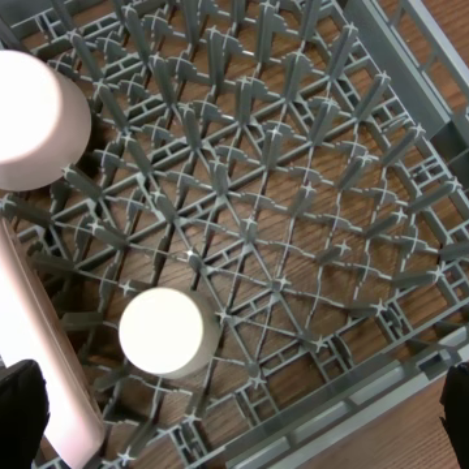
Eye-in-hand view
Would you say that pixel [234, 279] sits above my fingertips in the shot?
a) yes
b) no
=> a
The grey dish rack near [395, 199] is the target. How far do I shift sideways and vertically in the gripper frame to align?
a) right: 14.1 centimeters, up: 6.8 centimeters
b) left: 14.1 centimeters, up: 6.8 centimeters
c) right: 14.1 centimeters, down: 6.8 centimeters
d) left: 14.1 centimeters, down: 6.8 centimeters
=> c
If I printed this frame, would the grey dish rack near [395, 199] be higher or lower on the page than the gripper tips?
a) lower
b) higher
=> b
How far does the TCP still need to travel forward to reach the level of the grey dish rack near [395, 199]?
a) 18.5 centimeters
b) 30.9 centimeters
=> b
